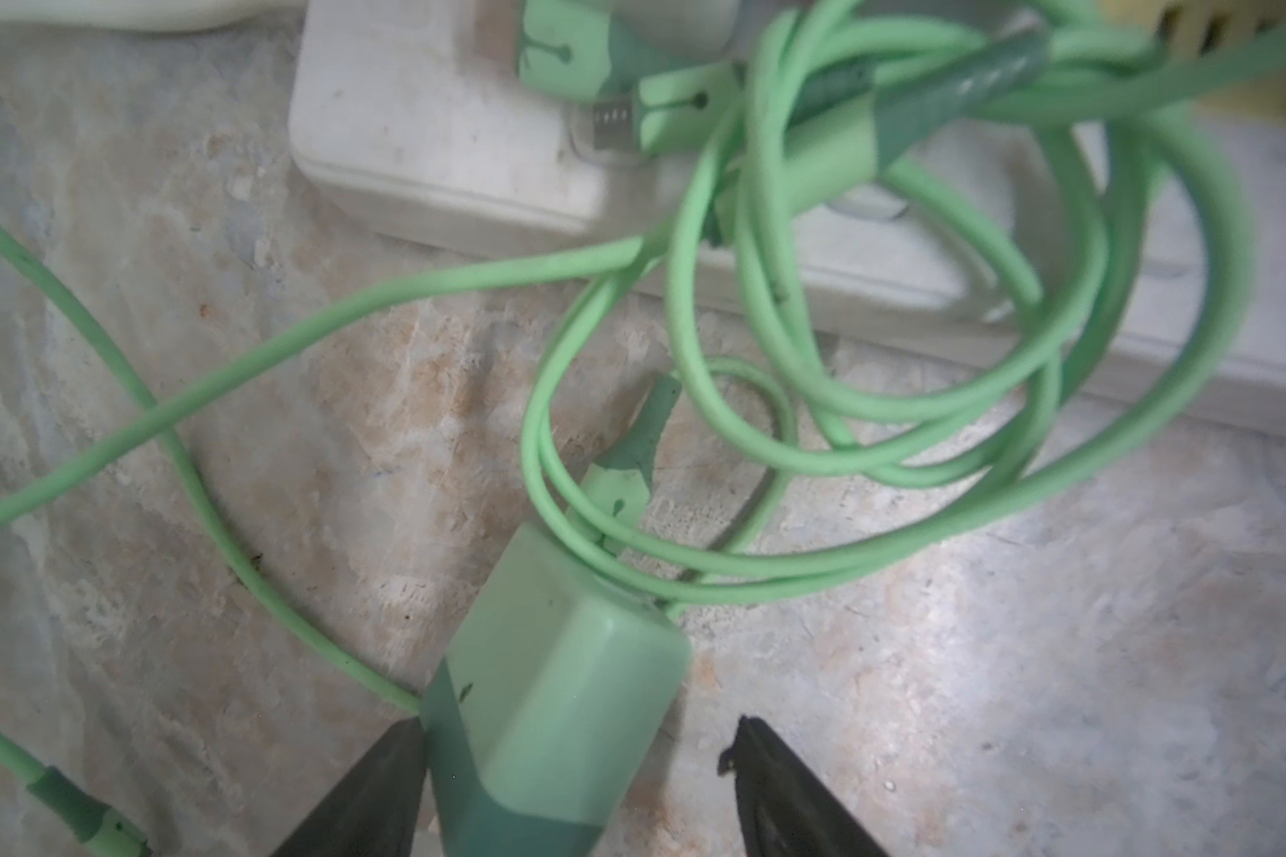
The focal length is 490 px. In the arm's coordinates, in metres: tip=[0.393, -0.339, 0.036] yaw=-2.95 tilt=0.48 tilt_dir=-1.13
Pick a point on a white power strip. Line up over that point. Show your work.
White power strip: at (440, 153)
Going straight down, the gripper lands at: (583, 733)
Offset right in the image ≈ -0.022 m
Offset up in the image ≈ 0.100 m
Image right, in the arm's axes = (cos(yaw), sin(yaw)) = (cos(-2.95), sin(-2.95)) = (-0.982, -0.190)
Image up, in the arm's axes = (-sin(yaw), cos(yaw)) = (0.190, -0.982)
Move = offset right × image right + offset up × image up = -0.022 × (-0.982, -0.190) + 0.100 × (0.190, -0.982) = (0.041, -0.094) m
New position = tip + move = (0.393, -0.339) + (0.041, -0.094) = (0.434, -0.433) m
Distance to move = √(0.041² + (-0.094)²) = 0.103 m
Lined up to begin with (within 0.02 m)? 0.103 ≥ 0.02, so no
